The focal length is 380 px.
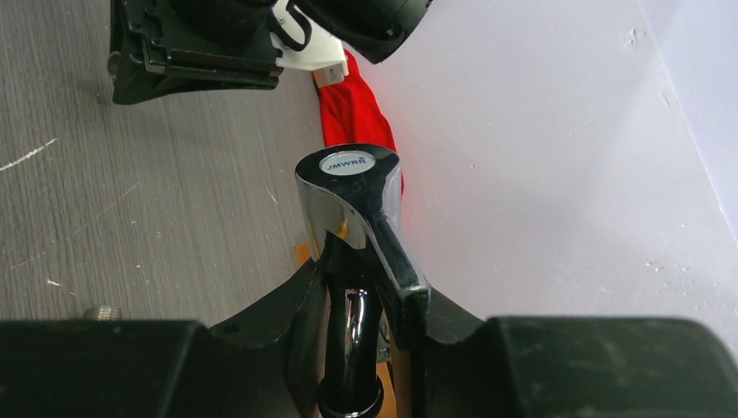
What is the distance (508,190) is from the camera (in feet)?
2.32

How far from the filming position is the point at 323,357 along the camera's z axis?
10.8 cm

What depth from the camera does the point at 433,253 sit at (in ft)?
2.45

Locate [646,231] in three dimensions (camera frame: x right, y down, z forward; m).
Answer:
(0.477, 0.030, 0.630)

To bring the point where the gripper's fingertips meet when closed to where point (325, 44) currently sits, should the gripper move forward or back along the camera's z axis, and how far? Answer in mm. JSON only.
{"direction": "forward", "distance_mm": 130}

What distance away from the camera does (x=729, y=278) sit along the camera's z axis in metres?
0.59

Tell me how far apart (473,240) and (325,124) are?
0.36 m

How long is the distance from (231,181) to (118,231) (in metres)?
0.15

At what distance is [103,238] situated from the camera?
262 millimetres

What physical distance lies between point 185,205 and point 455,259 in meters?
0.53

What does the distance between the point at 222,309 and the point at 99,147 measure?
0.17m

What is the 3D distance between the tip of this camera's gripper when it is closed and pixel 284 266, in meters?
0.32

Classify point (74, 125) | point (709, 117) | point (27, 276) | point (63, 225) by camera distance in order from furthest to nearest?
point (709, 117) > point (74, 125) > point (63, 225) > point (27, 276)

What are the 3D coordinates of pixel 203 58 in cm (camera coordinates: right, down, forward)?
(-10.0, -9.6, 23.2)

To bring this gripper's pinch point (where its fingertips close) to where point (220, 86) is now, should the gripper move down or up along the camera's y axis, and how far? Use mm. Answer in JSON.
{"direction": "up", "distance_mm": 109}

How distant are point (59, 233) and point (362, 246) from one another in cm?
24.2

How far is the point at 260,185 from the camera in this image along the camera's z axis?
461 millimetres

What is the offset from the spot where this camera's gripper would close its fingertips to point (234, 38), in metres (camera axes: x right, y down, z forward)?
(-0.079, -0.128, 0.086)

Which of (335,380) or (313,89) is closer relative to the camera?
(335,380)

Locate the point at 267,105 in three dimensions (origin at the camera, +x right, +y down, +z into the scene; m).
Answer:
(-0.139, -0.155, 0.542)

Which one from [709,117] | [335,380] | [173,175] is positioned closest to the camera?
[335,380]

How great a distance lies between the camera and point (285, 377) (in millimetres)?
63

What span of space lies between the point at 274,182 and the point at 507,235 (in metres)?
0.45

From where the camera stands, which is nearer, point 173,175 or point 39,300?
point 39,300

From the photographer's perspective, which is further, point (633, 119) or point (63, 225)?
point (633, 119)

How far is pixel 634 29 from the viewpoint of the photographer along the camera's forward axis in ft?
2.14

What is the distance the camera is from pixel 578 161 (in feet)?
2.20
